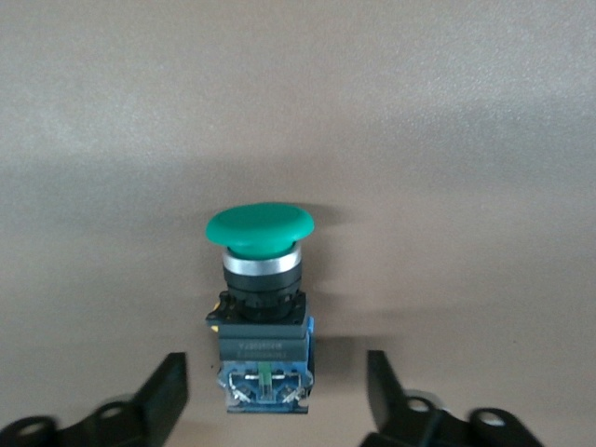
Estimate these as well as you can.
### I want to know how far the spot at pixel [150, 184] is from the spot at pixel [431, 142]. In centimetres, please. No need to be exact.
around 11 cm

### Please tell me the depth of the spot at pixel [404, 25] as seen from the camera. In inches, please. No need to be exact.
around 5 in

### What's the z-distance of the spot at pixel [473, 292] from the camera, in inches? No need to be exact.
around 6 in

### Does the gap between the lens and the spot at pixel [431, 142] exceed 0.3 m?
no

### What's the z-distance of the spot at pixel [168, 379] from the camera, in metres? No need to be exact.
around 0.13 m

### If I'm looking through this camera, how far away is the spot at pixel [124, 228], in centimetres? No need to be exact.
around 15 cm

